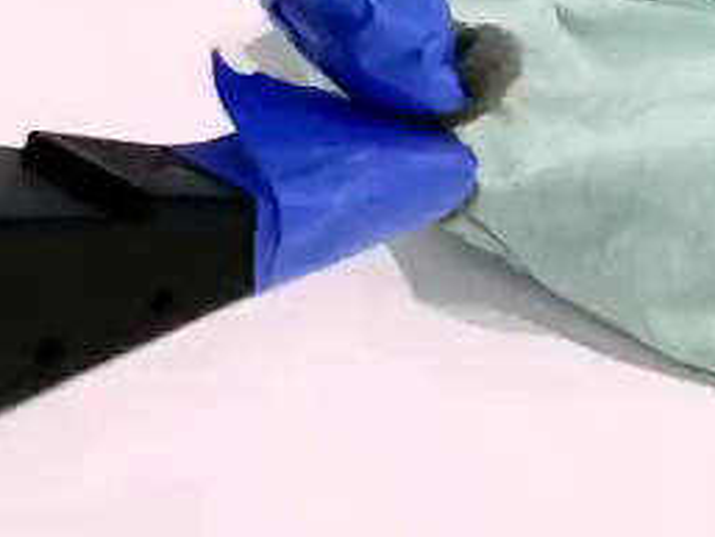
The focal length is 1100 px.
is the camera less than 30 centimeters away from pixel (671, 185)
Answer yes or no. Yes
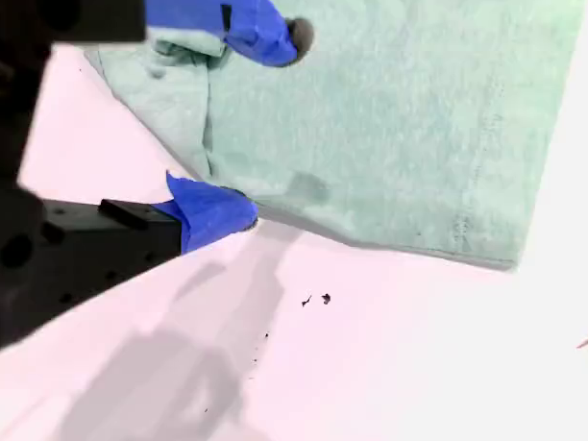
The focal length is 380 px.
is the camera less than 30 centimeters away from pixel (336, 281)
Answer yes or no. Yes
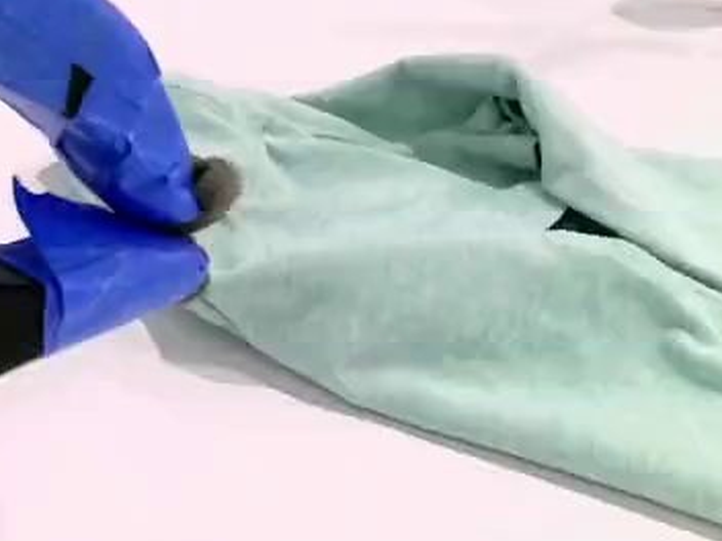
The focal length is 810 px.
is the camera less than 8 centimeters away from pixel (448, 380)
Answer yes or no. No
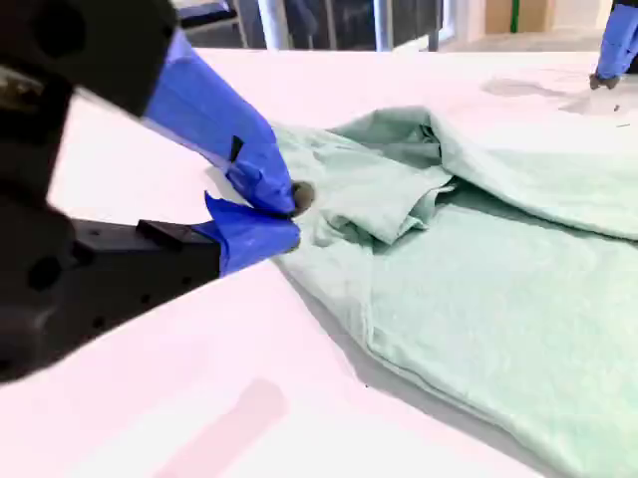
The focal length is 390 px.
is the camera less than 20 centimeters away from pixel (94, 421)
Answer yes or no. Yes
